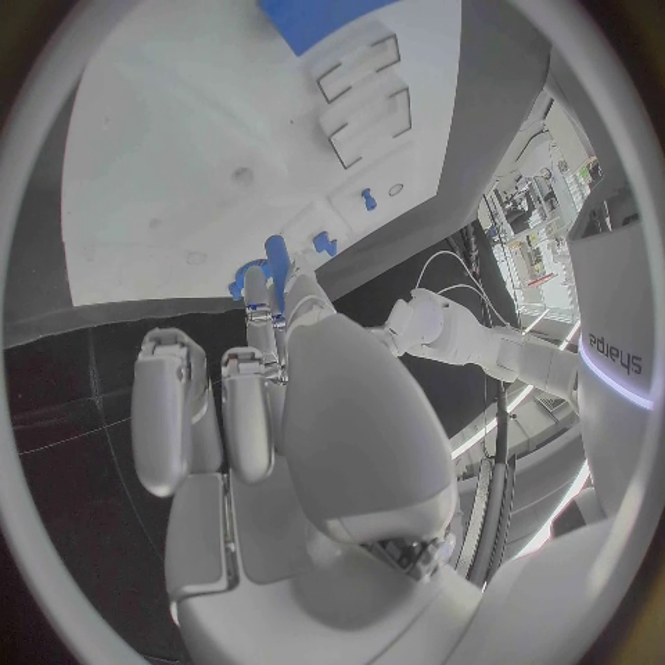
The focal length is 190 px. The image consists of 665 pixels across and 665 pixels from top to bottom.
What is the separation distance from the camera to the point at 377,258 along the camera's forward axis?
0.535m

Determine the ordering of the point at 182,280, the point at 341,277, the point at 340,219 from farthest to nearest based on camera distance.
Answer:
1. the point at 341,277
2. the point at 340,219
3. the point at 182,280

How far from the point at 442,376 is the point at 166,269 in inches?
41.32

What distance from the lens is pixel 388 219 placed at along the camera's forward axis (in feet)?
1.026

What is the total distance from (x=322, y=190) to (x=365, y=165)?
5.1 cm

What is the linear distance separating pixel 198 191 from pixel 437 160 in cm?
28.3

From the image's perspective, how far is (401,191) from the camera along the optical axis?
23.3 centimetres

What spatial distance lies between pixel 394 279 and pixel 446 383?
0.514 metres

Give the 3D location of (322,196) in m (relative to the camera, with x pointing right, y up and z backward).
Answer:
(-0.005, 0.122, -0.189)

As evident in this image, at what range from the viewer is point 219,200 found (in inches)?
5.01

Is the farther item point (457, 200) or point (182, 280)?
point (457, 200)

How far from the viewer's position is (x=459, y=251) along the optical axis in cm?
66.2

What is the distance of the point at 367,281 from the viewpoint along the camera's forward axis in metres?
0.827

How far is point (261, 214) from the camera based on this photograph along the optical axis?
17.4 cm

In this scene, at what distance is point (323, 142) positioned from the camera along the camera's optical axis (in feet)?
0.417

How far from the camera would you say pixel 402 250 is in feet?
1.826

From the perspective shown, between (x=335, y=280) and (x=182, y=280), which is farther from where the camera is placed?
(x=335, y=280)

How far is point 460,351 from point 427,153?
301 millimetres

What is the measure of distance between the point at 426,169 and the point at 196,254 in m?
0.307

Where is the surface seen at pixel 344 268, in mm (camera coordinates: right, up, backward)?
(47, 136, -487)

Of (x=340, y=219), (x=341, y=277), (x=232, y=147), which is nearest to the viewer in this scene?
(x=232, y=147)

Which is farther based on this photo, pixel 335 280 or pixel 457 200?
pixel 335 280

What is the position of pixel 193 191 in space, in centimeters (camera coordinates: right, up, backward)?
(-10.1, 8.5, -10.5)
